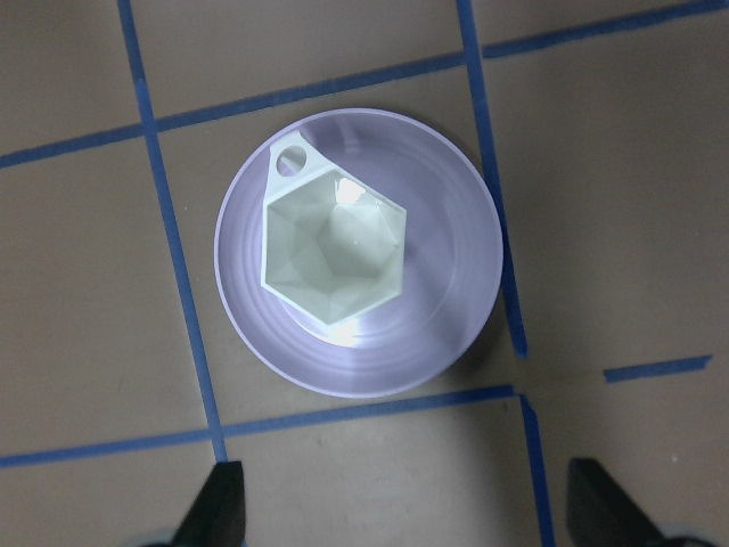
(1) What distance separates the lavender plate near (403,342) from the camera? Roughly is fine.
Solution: About 0.39m
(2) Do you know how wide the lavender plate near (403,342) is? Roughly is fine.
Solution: About 0.20m
